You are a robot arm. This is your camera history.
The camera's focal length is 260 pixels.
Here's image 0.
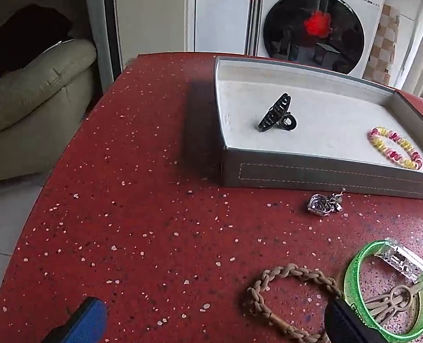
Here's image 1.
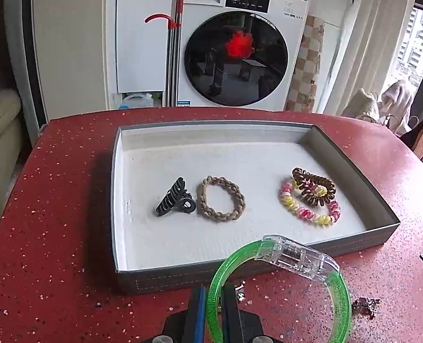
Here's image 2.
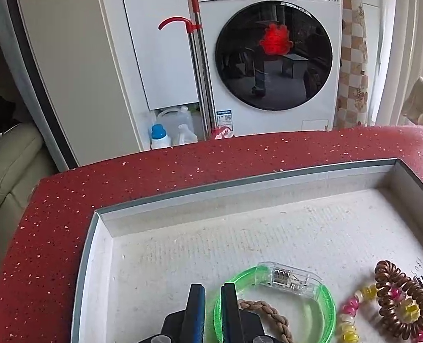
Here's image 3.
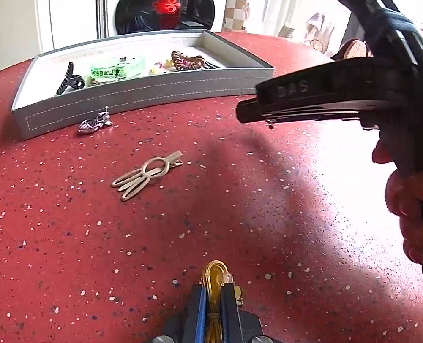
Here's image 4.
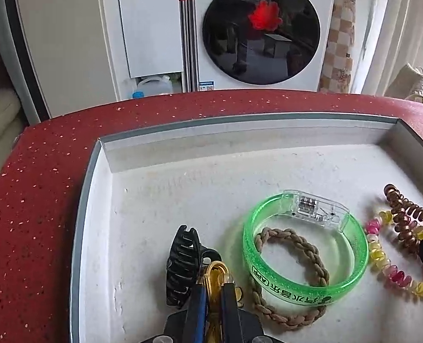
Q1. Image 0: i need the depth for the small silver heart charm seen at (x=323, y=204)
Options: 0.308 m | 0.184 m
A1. 0.184 m

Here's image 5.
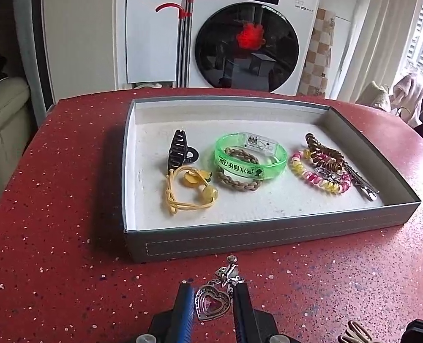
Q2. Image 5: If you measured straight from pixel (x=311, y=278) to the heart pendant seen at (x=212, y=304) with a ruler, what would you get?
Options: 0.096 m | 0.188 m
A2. 0.096 m

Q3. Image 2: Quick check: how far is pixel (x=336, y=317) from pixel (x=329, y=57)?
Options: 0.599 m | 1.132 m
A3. 1.132 m

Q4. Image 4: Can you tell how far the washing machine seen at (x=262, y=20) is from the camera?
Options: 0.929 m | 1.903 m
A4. 0.929 m

